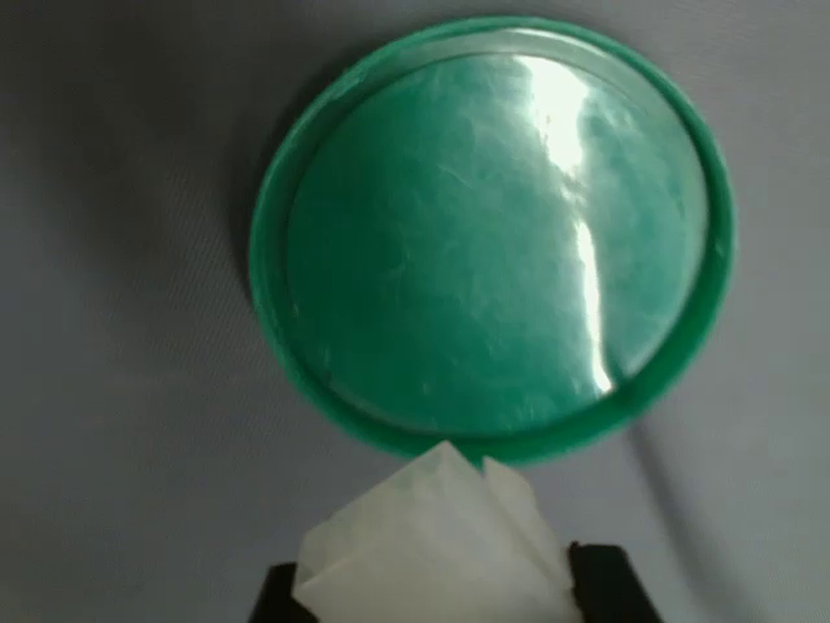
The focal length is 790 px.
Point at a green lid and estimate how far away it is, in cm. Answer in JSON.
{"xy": [493, 232], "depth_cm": 14.4}
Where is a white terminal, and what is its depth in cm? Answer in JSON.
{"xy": [435, 544], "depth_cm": 8.9}
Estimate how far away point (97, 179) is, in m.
0.14
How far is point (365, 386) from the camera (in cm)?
15.8
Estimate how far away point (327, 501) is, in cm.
17.5
